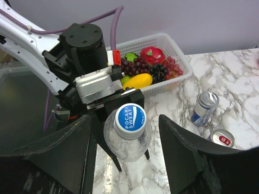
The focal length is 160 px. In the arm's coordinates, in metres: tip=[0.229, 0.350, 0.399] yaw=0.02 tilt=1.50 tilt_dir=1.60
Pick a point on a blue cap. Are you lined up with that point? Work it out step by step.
Blue cap: at (130, 116)
Where the gripper would land, going straight down: (124, 118)
Offset right in the image ≈ 0.007 m
Offset up in the image ≈ -0.002 m
Image right, in the arm's axes = (cos(yaw), sin(yaw)) = (cos(0.02), sin(0.02)) = (1.000, 0.020)
Image up, in the arm's axes = (-sin(yaw), cos(yaw)) = (-0.020, 1.000)
Move = offset right · image right + offset up · image up = 0.007 · (1.000, 0.020) + (-0.002) · (-0.020, 1.000) = (0.007, -0.002) m
Target = tip + move = (0.229, 0.350) + (0.007, -0.002) = (0.236, 0.348) m
Distance to move = √(0.007² + (-0.002)²) = 0.007 m
Lined up (within 0.02 m)? 0.007 < 0.02, so yes
